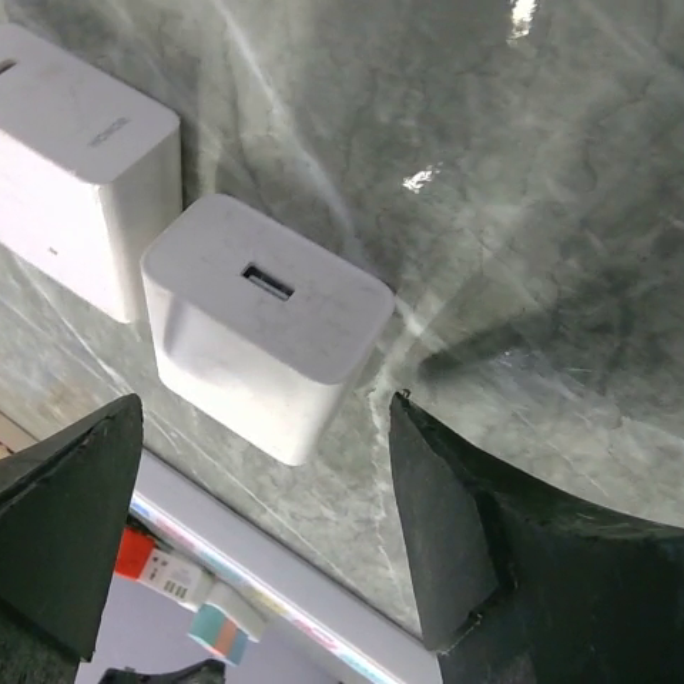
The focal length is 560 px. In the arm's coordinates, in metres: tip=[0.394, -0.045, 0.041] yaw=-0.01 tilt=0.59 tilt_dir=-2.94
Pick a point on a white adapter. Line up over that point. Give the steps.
White adapter: pixel (67, 153)
Spot straight below the gripper: (262, 408)
Gap right in the image ~ -0.049 m
Gap up in the image ~ 0.061 m
Image right, in the arm's axes = (cos(yaw), sin(yaw)) = (cos(-0.01), sin(-0.01)) = (1.000, -0.010)
Image up, in the arm's axes = (-sin(yaw), cos(yaw)) = (0.010, 1.000)
Move = gap right * image right + gap up * image up = -0.049 * (1.000, -0.010) + 0.061 * (0.010, 1.000) = (-0.048, 0.061) m
Target = tip + move = (0.394, -0.045) + (-0.048, 0.061) = (0.346, 0.016) m
Distance to move = sqrt((-0.048)**2 + 0.061**2) = 0.078 m
Lined up before moving (within 0.02 m)? 0.078 >= 0.02, so no
